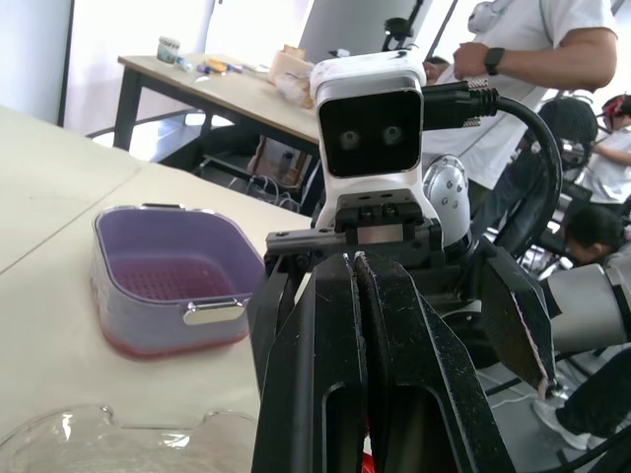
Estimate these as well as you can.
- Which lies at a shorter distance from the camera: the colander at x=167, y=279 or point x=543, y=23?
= colander at x=167, y=279
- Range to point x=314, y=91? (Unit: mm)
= 151
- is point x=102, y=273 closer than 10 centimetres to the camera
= no
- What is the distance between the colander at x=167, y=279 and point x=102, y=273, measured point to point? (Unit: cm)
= 10.2
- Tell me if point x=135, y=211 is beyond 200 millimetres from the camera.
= yes
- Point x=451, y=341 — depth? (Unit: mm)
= 65
